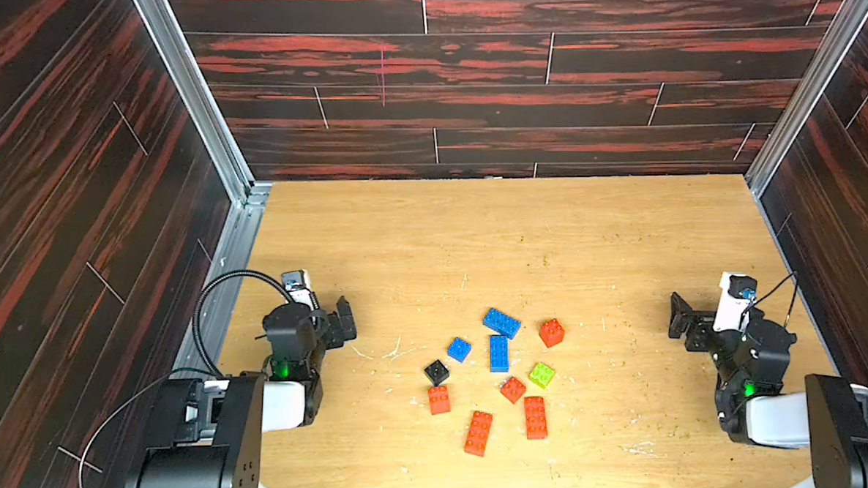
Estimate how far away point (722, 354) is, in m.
0.798
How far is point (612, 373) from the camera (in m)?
0.943
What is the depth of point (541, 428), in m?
0.866
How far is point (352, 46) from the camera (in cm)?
97.6
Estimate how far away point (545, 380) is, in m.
0.922
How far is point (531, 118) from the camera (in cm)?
110.8
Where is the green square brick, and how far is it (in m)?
(541, 374), 0.926 m
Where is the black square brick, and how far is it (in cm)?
(436, 371), 92.4 cm
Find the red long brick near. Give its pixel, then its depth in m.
(475, 443), 0.853 m
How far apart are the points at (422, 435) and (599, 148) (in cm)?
70.6
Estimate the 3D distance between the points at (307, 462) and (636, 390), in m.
0.557
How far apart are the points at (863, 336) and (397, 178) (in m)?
0.961
